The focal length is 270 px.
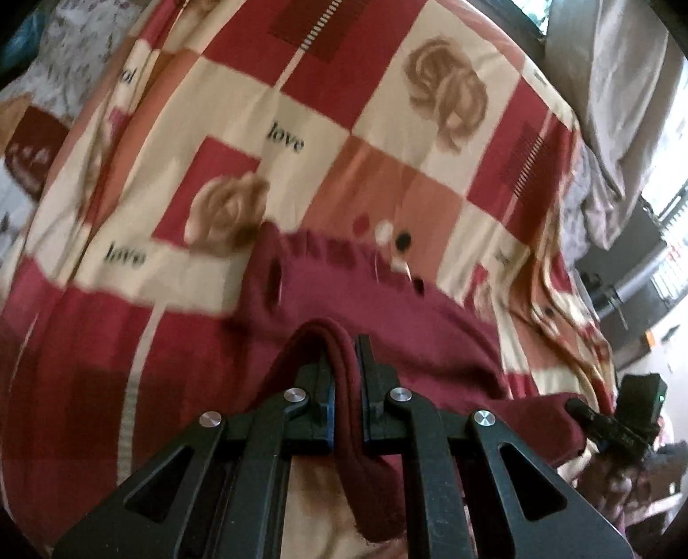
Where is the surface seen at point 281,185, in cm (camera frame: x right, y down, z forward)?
(-8.6, -13.1, 35.6)

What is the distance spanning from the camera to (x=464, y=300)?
1.635 feet

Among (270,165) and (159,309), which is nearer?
(159,309)

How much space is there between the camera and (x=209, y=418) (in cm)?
6.7

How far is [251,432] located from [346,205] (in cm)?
37.4

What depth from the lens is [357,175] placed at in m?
0.39

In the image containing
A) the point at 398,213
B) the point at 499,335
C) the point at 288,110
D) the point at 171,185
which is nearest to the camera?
the point at 171,185

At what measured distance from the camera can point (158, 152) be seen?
263 mm

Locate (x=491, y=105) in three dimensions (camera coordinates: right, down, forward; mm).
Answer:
(276, -326, 383)

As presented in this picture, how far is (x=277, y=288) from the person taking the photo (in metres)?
0.27

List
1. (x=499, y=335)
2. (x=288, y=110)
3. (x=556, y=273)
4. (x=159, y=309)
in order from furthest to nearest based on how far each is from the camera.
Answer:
(x=556, y=273)
(x=499, y=335)
(x=288, y=110)
(x=159, y=309)

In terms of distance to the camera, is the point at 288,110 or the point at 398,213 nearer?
the point at 288,110

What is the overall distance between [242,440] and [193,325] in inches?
7.81

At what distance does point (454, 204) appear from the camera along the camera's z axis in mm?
456

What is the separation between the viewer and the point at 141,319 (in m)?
0.20

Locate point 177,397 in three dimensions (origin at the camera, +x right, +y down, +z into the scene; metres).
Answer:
(-0.136, 0.097, 0.178)

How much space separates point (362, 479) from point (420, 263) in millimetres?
426

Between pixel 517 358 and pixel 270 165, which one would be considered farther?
pixel 517 358

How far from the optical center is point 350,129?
358mm

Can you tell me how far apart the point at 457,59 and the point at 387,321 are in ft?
1.50

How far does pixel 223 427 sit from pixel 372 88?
432mm

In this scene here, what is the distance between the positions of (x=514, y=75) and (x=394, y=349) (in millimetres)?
574

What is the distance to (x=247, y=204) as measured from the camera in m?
0.34
